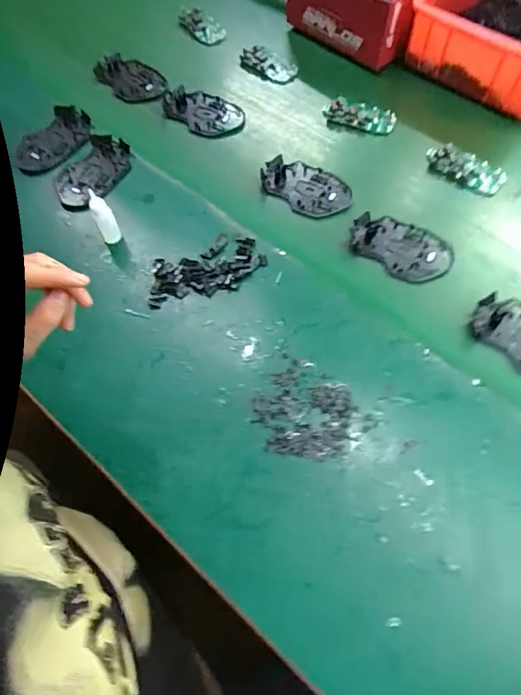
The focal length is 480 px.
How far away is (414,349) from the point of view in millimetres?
494

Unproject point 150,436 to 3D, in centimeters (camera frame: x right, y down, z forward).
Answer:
(-10.8, 8.7, 46.9)

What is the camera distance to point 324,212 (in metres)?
0.586

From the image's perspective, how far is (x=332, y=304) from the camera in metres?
0.525

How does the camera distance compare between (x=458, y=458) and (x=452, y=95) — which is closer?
(x=458, y=458)

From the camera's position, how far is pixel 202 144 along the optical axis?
668 mm

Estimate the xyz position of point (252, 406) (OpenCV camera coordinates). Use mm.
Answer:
(-8, 58, 470)

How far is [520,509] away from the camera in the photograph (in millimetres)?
420

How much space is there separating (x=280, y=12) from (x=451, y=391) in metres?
0.699

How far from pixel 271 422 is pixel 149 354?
0.152m

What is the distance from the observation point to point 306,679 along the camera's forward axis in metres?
0.367

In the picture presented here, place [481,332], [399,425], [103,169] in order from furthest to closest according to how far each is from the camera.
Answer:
[103,169] → [481,332] → [399,425]

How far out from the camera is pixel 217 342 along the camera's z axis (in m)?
0.510

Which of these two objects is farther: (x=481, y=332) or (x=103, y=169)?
(x=103, y=169)

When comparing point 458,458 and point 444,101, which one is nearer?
point 458,458

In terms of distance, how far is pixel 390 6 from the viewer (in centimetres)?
63.1

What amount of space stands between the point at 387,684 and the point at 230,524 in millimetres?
170

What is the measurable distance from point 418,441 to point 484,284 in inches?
7.77

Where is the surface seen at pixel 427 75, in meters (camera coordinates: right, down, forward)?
(0.240, -0.390, 0.687)

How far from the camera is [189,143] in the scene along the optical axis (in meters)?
0.673

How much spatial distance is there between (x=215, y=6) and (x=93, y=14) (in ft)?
0.709

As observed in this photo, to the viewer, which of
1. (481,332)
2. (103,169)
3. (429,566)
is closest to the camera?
(429,566)

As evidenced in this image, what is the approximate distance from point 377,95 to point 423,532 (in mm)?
628
